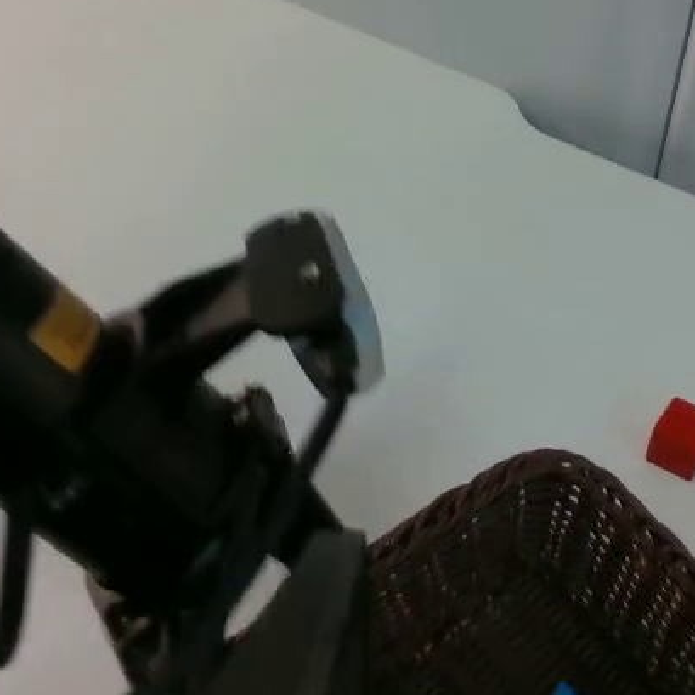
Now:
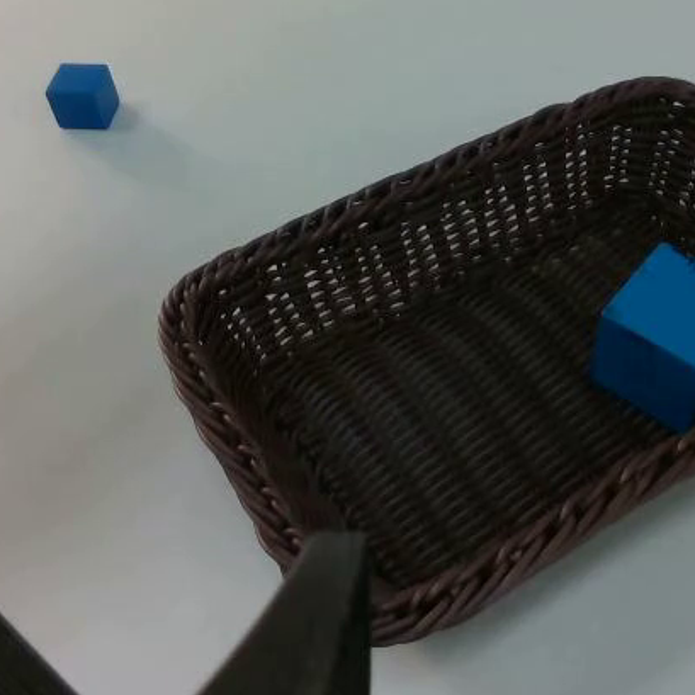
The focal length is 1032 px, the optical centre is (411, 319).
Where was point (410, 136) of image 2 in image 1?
hidden
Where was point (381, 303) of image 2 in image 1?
out of view
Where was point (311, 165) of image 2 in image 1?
hidden
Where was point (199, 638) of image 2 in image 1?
out of view
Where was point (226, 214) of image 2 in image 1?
hidden
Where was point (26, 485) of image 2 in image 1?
out of view
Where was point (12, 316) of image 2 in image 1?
out of view
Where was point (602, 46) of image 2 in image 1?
[493, 342]
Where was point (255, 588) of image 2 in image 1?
out of view
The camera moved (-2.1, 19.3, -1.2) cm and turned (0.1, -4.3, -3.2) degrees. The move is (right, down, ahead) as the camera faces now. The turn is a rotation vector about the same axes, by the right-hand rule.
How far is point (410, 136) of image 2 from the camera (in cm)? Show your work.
Match in image 1: hidden, so can't triangulate
Depth by eye ≈ 61.2 cm
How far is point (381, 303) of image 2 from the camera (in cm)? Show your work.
Match in image 1: out of view, so can't triangulate
Depth by eye ≈ 49.6 cm
